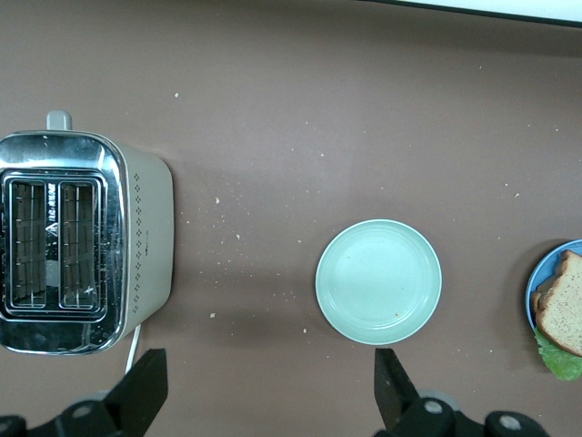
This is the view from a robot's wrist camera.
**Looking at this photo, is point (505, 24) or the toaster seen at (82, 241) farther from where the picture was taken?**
point (505, 24)

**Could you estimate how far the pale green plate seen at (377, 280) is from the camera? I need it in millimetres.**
567

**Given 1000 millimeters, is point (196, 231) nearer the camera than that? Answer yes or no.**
Yes

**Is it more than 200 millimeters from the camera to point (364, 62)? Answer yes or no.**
Yes

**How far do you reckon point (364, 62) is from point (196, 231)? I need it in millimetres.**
377

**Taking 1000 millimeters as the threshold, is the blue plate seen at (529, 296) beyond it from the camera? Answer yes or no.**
No

